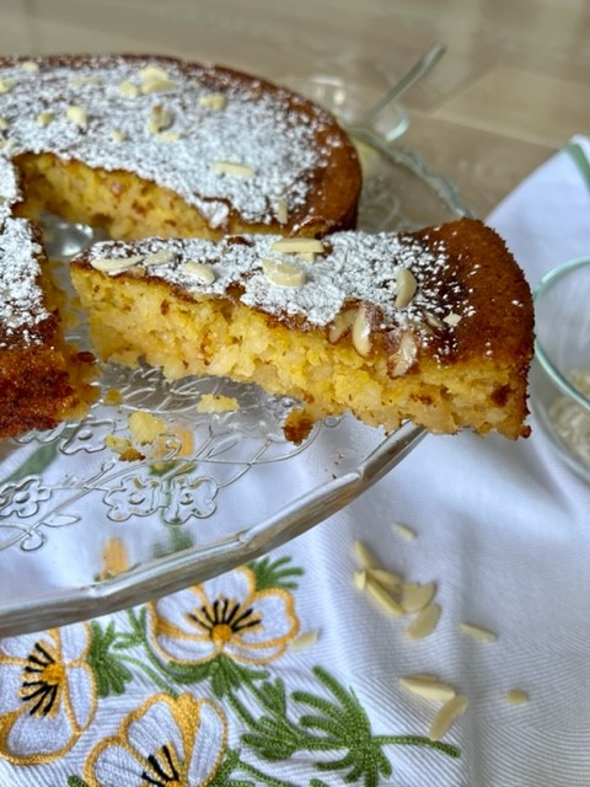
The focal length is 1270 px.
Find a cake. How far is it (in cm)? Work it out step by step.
Pixel: (330, 319)
Endpoints: (75, 285), (529, 344)
Size in pixels = sqrt((529 - 75)**2 + (344 - 285)**2) = 458 px
True size ~ 11.8 cm
Distance from the camera = focal length * true size / size in pixels = 1270 * 11.8 / 458 = 32.7 cm
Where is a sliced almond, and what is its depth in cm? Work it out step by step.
Pixel: (428, 688)
Endpoints: (400, 679), (454, 695)
Size in pixels = sqrt((454 - 400)**2 + (695 - 679)**2) = 56 px
True size ~ 1.4 cm
Distance from the camera = focal length * true size / size in pixels = 1270 * 1.4 / 56 = 31.8 cm
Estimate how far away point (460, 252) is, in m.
0.34
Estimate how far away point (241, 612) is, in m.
0.33
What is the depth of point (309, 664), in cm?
32.3
